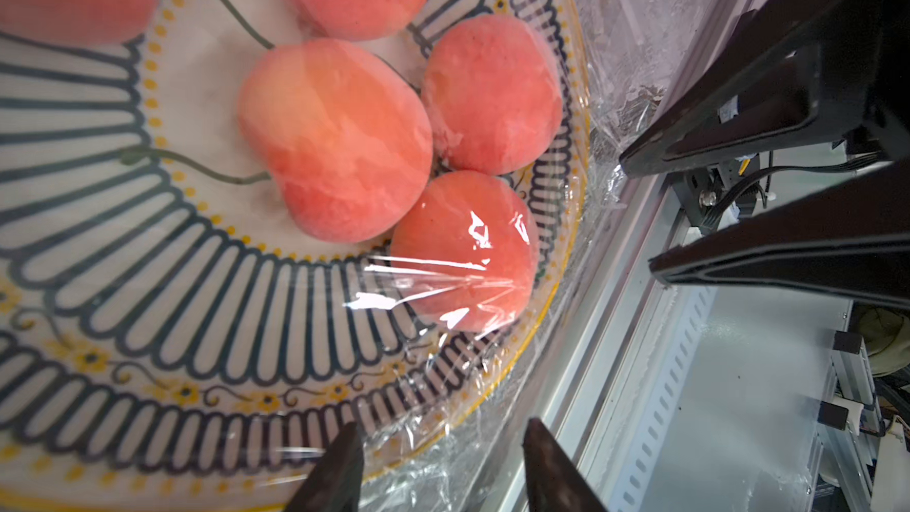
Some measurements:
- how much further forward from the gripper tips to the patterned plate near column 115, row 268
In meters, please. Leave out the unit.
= 0.013
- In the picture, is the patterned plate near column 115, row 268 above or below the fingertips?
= above
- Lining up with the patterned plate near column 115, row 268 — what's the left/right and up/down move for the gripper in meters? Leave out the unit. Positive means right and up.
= (-0.084, 0.043)
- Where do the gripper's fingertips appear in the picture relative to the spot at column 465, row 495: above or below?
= above
